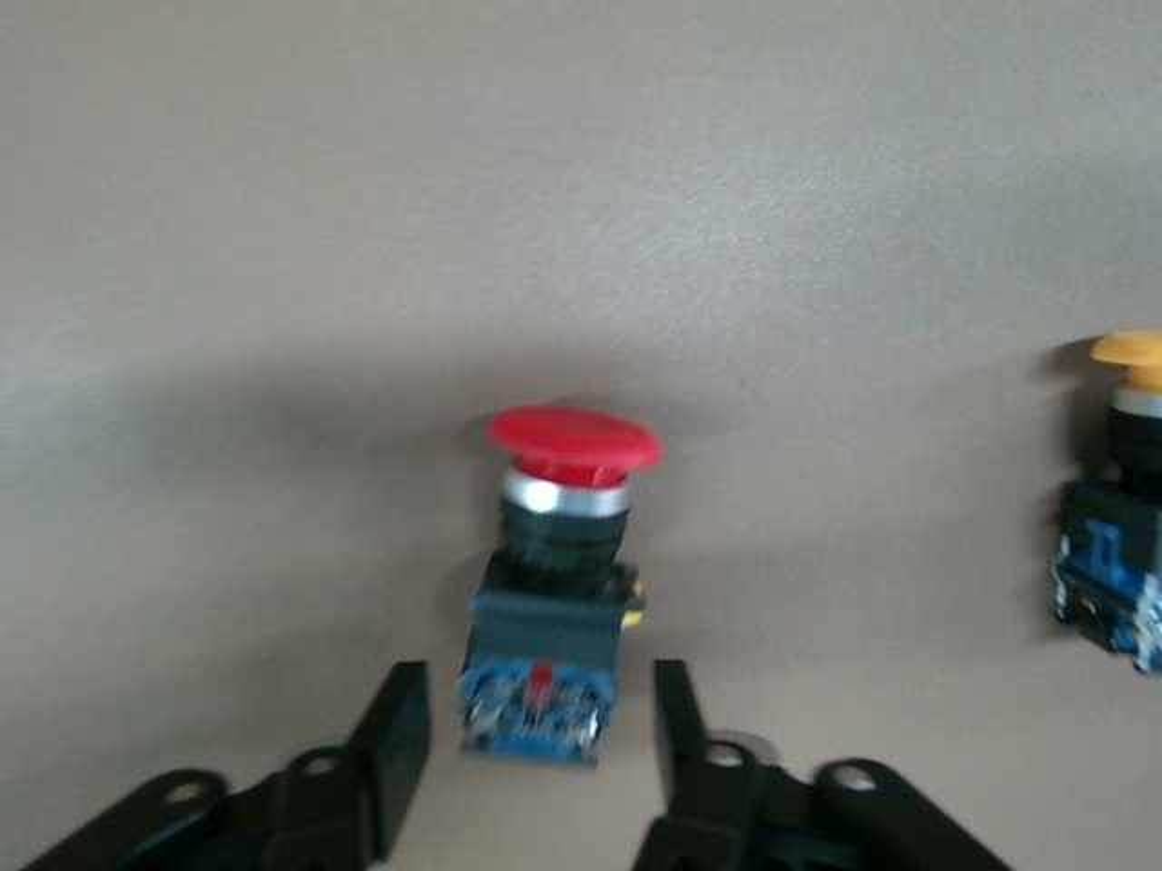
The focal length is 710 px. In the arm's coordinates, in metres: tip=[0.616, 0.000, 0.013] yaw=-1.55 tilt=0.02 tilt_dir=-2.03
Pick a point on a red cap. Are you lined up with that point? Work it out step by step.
Red cap: at (567, 445)
Where the gripper would land: (538, 693)
Error right in the image ≈ 0.007 m
Error up in the image ≈ 0.060 m
Image right, in the arm's axes = (cos(yaw), sin(yaw)) = (cos(-1.55), sin(-1.55)) = (0.021, -1.000)
Image up, in the arm's axes = (-sin(yaw), cos(yaw)) = (1.000, 0.021)
Move = error right * image right + error up * image up = 0.007 * (0.021, -1.000) + 0.060 * (1.000, 0.021) = (0.060, -0.006) m
Target = tip + move = (0.616, 0.000) + (0.060, -0.006) = (0.676, -0.006) m
Length of the move = sqrt(0.060^2 + (-0.006)^2) = 0.060 m
Lined up (within 0.02 m)? 0.060 >= 0.02, so no
